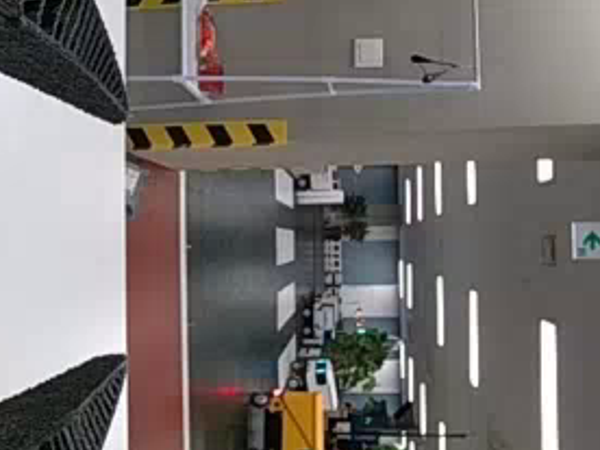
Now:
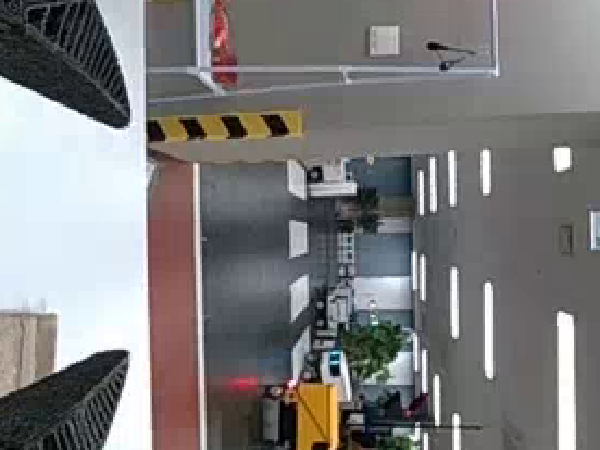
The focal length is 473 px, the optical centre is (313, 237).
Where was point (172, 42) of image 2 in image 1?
[158, 51]
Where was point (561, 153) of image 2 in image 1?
[544, 165]
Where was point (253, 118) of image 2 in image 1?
[238, 127]
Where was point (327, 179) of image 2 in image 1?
[314, 187]
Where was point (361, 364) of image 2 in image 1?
[348, 372]
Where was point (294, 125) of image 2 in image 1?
[279, 133]
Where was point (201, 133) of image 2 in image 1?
[186, 141]
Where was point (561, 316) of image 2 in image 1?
[544, 325]
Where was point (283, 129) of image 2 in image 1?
[268, 138]
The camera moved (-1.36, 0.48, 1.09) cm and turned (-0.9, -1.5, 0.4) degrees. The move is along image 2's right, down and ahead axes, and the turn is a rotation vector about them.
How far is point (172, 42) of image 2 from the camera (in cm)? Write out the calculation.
In image 1: (158, 51)
Lens distortion: small
With the camera's turn undone = (158, 51) rotated by (0.9, 1.5, -0.4) degrees = (169, 45)
Shift in x = 169 - 172 = -3 px, too small to triangulate
Depth by eye ≈ 210.2 cm
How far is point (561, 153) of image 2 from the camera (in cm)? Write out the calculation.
In image 1: (544, 165)
Lens distortion: small
With the camera's turn undone = (544, 165) rotated by (0.9, 1.5, -0.4) degrees = (560, 155)
Shift in y = 155 - 153 = 2 px, too small to triangulate
Depth by eye ≈ 381.3 cm
